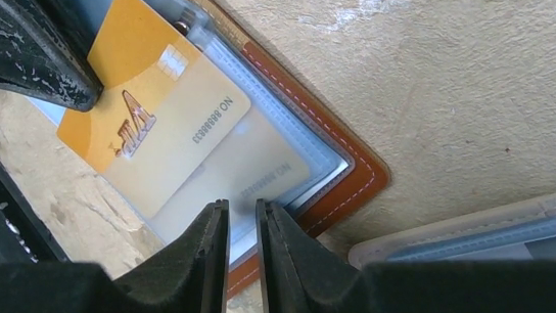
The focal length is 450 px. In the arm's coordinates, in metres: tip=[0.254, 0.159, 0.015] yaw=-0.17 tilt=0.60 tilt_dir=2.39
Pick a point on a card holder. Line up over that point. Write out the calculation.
Card holder: at (350, 184)
Spot straight below the gripper: (249, 188)
Error right in the image ≈ 0.033 m
Error up in the image ≈ 0.012 m
Image right, in the arm's axes = (cos(yaw), sin(yaw)) = (cos(-0.17), sin(-0.17)) = (0.986, -0.169)
Image up, in the arm's axes = (-sin(yaw), cos(yaw)) = (0.169, 0.986)
Move = error right · image right + error up · image up = 0.033 · (0.986, -0.169) + 0.012 · (0.169, 0.986) = (0.035, 0.006) m
Goal = tip + move = (0.254, 0.159) + (0.035, 0.006) = (0.289, 0.165) m
Length of the move = √(0.035² + 0.006²) = 0.036 m
Already lined up (within 0.02 m)? 0.036 ≥ 0.02, so no
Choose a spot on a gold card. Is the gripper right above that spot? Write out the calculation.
Gold card: at (169, 107)
Spot straight below the gripper: (249, 188)
Error right in the image ≈ -0.030 m
Error up in the image ≈ 0.023 m
Image right, in the arm's axes = (cos(yaw), sin(yaw)) = (cos(-0.17), sin(-0.17)) = (0.986, -0.169)
Image up, in the arm's axes = (-sin(yaw), cos(yaw)) = (0.169, 0.986)
Move = error right · image right + error up · image up = -0.030 · (0.986, -0.169) + 0.023 · (0.169, 0.986) = (-0.026, 0.028) m
Goal = tip + move = (0.254, 0.159) + (-0.026, 0.028) = (0.228, 0.187) m
Length of the move = √((-0.026)² + 0.028²) = 0.038 m
Lined up (within 0.02 m)? 0.038 ≥ 0.02, so no
